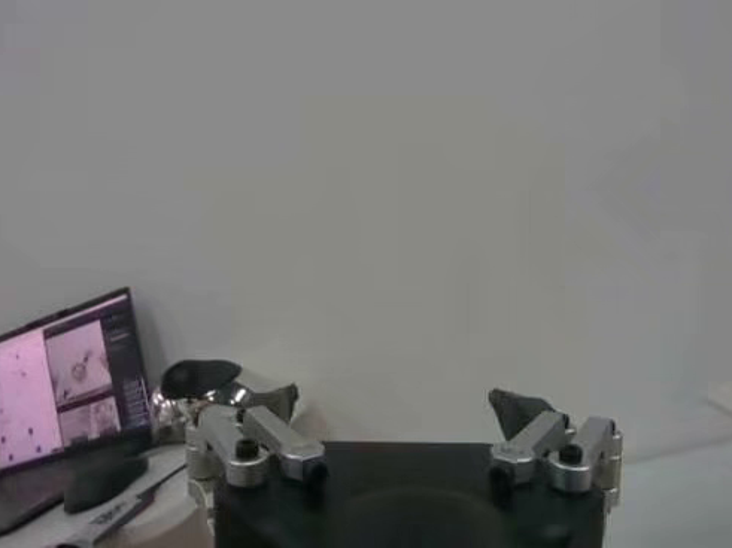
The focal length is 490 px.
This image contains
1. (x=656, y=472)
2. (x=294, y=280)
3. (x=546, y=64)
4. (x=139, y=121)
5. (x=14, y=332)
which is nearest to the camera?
(x=656, y=472)

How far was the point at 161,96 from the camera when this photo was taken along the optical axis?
0.82 metres

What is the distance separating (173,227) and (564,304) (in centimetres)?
62.9

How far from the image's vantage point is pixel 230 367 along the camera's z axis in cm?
74.2

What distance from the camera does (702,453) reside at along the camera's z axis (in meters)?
0.59

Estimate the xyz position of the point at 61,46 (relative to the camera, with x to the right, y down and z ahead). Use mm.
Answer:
(-542, -404, 879)

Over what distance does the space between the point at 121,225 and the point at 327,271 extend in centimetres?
39.2

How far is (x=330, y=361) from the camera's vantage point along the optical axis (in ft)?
2.49

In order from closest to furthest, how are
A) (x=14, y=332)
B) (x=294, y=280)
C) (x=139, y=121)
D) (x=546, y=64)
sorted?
(x=546, y=64) → (x=294, y=280) → (x=139, y=121) → (x=14, y=332)

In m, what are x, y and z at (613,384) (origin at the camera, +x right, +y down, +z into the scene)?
(0.331, 0.148, 0.644)

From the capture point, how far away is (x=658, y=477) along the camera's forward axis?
0.58 meters

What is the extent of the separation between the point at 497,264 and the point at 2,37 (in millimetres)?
986

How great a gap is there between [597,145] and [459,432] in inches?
17.25

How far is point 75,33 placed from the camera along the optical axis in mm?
868

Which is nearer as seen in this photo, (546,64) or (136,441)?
(546,64)

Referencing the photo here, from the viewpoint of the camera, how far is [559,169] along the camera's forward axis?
25.56 inches

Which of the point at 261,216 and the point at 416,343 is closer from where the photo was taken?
the point at 416,343

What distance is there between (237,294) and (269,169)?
20.7 cm

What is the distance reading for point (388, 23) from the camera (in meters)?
0.70

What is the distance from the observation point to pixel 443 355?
0.71 metres

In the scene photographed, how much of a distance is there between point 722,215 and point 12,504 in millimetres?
997

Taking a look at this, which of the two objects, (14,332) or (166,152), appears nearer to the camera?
(166,152)

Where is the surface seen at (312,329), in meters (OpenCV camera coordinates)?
(-0.083, 0.087, 0.766)
